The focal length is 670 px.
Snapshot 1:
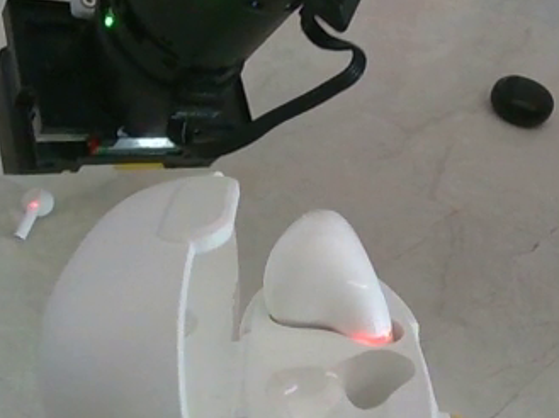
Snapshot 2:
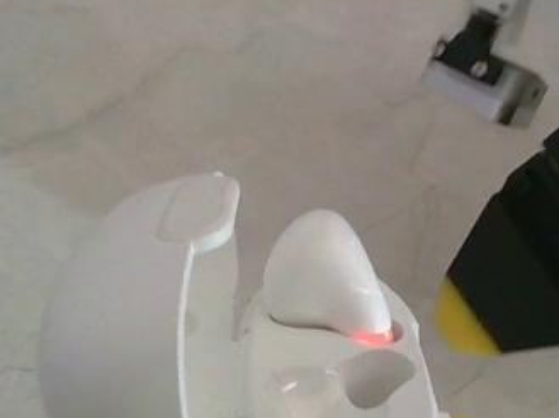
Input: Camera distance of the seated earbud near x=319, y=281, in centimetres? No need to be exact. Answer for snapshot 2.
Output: About 8 centimetres from the camera.
